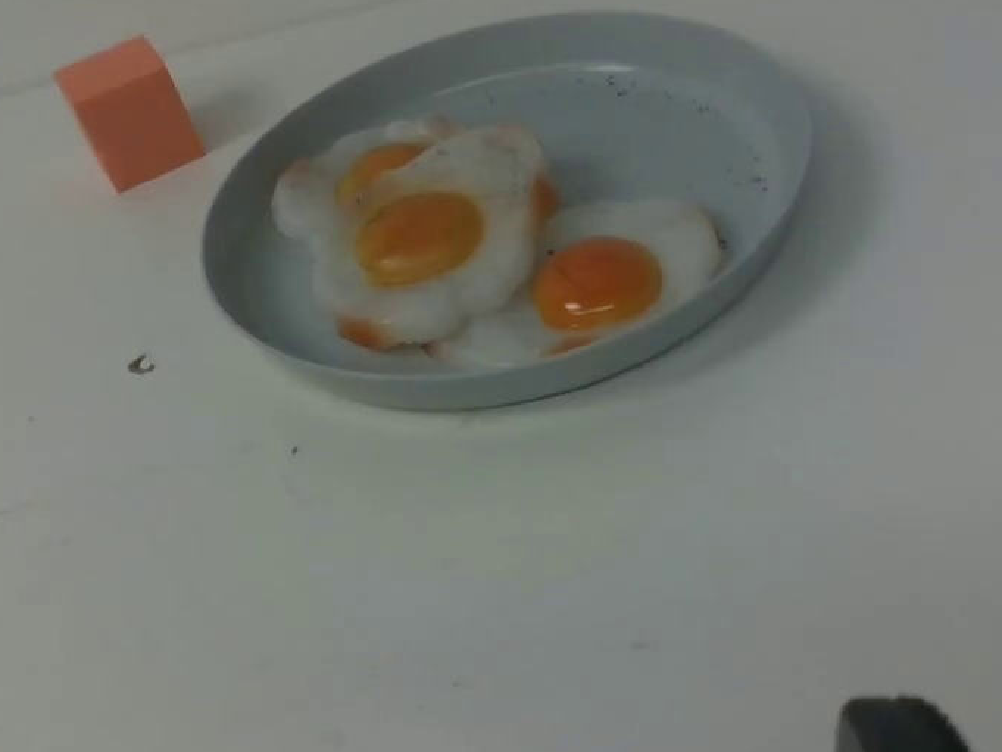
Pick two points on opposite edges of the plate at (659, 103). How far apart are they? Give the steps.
Actual span ≈ 18.4 cm
Edge pixels: (212, 291), (811, 133)
Apparent span = √((811 − 212)² + (291 − 133)²) = 619 px
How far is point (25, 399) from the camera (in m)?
0.409
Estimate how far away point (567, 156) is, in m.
0.435
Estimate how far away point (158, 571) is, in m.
0.343
